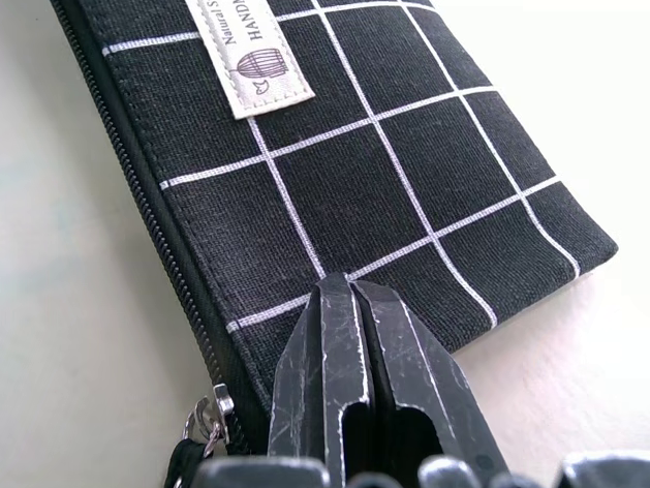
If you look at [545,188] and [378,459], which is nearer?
[378,459]

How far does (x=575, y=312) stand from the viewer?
15.3 cm

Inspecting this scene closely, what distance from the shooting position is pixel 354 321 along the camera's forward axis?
7.2 centimetres

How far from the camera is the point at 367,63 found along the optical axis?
5.24 inches

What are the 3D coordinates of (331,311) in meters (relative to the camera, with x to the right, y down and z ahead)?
(0.001, 0.012, 0.074)

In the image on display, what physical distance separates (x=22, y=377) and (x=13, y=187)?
0.055 m

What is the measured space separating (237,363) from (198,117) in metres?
0.066

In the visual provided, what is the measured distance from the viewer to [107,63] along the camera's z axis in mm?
108

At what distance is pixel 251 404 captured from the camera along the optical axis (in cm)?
8.8

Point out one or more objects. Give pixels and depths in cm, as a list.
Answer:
- grid pouch (405, 173): 12.6 cm

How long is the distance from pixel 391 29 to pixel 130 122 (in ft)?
0.304

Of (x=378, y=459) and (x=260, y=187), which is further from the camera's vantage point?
(x=260, y=187)

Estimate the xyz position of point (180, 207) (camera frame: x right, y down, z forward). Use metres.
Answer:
(-0.036, -0.009, 0.100)

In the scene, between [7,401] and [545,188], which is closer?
[7,401]

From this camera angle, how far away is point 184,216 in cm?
10.0

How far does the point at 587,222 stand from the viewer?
0.141 meters

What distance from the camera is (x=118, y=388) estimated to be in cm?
10.4

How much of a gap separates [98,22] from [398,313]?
0.367 feet
